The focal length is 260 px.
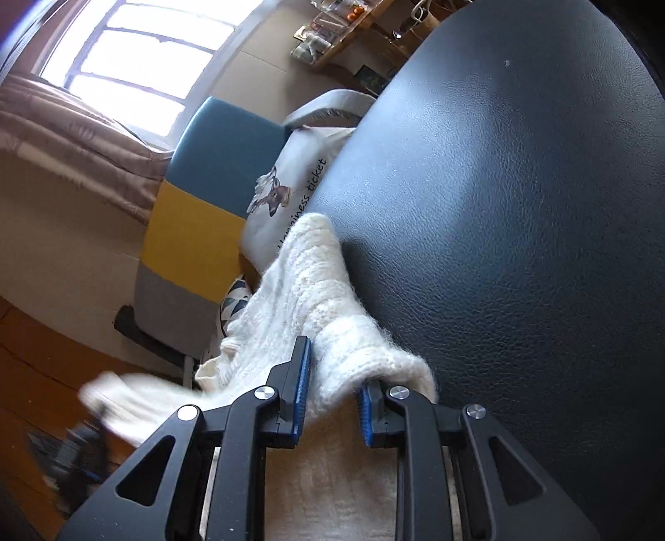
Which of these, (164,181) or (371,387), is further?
(164,181)

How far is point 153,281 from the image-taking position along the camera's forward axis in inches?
37.41

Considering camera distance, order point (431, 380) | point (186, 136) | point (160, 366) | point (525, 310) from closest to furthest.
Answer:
point (525, 310), point (431, 380), point (186, 136), point (160, 366)

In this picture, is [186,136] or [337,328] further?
[186,136]

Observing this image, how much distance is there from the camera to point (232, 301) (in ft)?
2.856

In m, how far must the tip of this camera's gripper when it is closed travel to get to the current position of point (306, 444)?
0.053

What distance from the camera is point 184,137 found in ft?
2.553

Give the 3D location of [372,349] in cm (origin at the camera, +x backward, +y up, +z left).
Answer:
(-10.4, -3.0, -1.9)

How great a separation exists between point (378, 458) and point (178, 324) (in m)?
1.198

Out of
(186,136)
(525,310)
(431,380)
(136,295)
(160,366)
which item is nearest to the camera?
(525,310)

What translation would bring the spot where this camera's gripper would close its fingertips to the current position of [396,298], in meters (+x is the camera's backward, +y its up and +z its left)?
(-0.007, 0.025, -0.037)

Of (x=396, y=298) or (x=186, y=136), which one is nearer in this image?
(x=396, y=298)

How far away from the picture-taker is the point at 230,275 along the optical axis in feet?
3.238

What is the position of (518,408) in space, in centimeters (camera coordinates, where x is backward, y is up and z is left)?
(-6.2, -4.6, -6.7)

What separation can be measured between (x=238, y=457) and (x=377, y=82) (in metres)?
1.304

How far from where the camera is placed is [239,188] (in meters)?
0.861

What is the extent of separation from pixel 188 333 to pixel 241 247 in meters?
0.552

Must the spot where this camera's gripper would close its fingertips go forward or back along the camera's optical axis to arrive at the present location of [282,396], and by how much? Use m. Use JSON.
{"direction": "back", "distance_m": 0.049}

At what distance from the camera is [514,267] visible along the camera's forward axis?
8.2 cm

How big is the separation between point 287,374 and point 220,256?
95.6cm

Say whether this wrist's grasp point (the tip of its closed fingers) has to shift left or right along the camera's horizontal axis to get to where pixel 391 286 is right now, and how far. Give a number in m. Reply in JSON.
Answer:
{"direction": "right", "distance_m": 0.035}

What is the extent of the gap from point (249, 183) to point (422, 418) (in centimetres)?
93.9

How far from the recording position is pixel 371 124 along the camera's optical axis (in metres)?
0.225

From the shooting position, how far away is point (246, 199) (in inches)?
34.64

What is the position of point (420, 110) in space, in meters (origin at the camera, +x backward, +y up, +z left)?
(-0.162, 0.134, -0.074)

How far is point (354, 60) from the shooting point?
2.916 feet

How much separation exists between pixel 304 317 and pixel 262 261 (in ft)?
2.104
